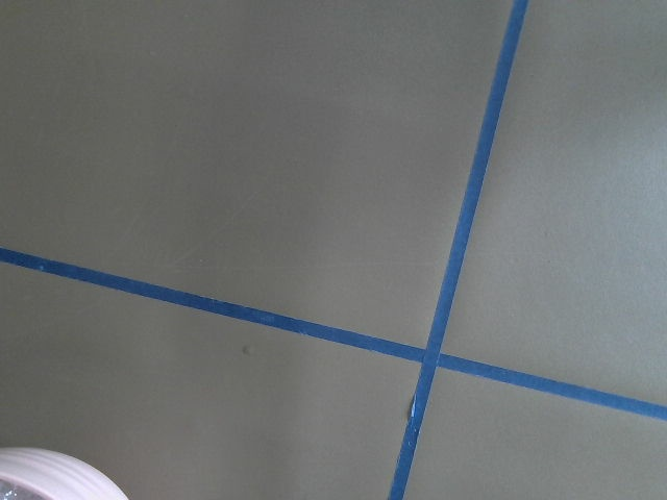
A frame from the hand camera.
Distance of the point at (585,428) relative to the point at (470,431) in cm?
8.1
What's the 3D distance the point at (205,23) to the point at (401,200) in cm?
18.7
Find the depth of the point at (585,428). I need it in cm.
34.2
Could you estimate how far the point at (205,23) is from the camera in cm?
34.0
